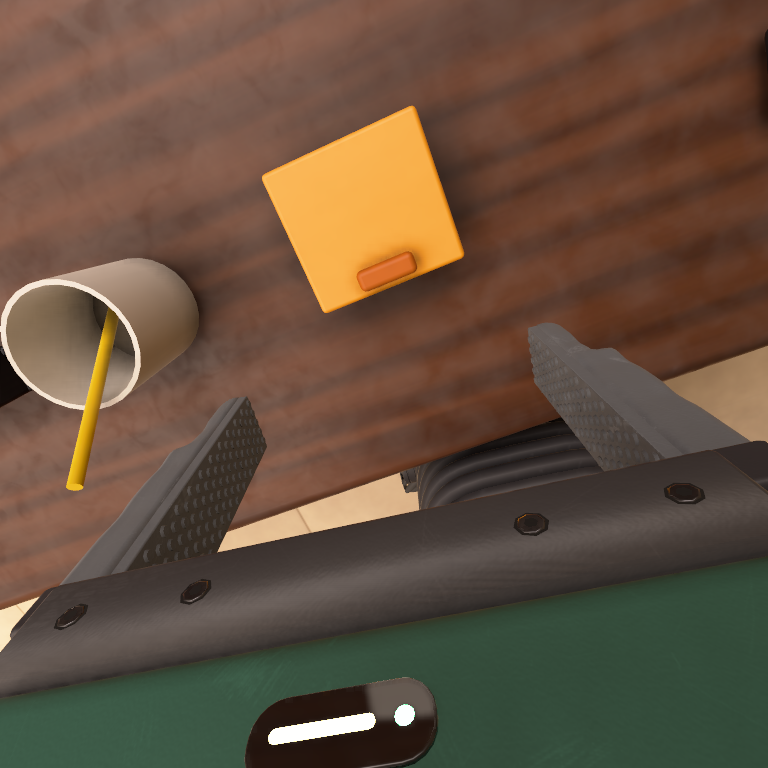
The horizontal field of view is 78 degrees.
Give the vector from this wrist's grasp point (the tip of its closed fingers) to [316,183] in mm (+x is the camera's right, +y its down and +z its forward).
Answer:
(-56, -160, 184)

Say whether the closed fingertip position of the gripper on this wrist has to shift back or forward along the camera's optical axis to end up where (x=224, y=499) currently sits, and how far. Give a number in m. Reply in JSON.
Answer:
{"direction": "back", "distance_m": 0.037}

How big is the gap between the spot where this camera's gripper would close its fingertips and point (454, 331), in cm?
30.7

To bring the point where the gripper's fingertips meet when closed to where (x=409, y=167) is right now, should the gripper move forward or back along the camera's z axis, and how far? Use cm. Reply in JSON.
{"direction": "forward", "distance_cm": 17.9}

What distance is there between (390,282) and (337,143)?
11.3 centimetres

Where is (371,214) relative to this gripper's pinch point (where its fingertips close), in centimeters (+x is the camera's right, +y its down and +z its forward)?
(-1.3, -13.8, 19.2)

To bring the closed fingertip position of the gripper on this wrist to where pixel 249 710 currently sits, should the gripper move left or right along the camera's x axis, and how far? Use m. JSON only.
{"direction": "left", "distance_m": 0.017}

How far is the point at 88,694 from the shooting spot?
2.27 inches

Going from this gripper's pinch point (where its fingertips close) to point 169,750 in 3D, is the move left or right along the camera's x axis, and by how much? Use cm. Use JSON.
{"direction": "left", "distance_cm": 2.5}

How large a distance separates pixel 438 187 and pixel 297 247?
12.3 cm

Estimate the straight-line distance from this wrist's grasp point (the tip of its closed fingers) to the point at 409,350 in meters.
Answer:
0.305

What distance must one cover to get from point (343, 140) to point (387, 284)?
11.4cm

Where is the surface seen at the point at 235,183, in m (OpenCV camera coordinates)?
(-0.135, -0.183, 0.429)

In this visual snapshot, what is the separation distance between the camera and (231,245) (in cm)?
45.0

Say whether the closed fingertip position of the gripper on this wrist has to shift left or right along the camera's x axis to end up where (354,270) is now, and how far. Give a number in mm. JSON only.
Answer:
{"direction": "left", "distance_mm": 27}

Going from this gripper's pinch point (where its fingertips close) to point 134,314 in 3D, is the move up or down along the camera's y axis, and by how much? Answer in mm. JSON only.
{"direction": "up", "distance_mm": 56}

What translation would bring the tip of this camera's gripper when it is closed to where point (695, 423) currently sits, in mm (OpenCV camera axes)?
(60, 6, -91)

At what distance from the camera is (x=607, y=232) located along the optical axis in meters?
0.442

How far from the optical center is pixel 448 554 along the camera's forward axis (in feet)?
0.212

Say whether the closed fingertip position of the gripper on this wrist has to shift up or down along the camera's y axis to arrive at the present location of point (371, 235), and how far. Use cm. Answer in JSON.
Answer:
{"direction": "up", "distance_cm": 12.3}
